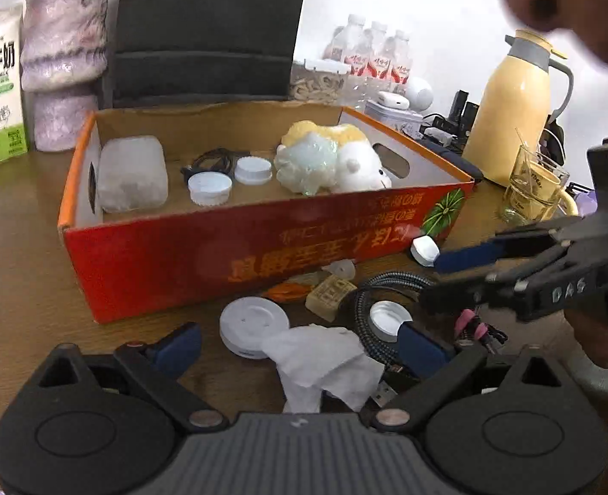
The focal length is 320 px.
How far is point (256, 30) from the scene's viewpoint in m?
0.363

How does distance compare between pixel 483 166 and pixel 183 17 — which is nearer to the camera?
pixel 183 17

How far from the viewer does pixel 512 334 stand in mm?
217

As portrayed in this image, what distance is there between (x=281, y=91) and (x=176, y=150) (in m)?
0.196

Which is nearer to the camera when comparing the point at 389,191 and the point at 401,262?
the point at 389,191

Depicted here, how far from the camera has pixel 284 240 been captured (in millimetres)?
190

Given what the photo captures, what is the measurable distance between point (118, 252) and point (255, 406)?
103 mm

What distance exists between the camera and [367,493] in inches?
1.56

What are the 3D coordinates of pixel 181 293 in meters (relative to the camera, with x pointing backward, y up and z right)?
(-0.177, -0.027, -0.072)

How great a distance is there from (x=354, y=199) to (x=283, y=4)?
1.135ft

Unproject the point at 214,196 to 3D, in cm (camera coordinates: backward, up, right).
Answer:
(-27.6, 4.6, -8.0)

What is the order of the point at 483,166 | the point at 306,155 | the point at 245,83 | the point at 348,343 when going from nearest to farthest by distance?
the point at 348,343 → the point at 306,155 → the point at 245,83 → the point at 483,166

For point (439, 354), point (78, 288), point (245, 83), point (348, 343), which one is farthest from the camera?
point (245, 83)

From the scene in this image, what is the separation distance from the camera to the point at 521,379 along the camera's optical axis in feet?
0.220

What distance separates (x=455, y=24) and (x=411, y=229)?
691 millimetres

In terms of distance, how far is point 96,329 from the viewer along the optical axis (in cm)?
15.9

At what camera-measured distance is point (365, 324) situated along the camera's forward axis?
18.9 centimetres

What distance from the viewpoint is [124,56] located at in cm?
30.7

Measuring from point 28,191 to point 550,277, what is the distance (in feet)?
1.487

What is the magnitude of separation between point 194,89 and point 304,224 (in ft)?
1.047

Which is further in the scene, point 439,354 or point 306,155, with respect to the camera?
point 306,155

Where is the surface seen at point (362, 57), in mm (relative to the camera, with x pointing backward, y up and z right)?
(-519, 357, 111)

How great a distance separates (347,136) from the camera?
35.0cm
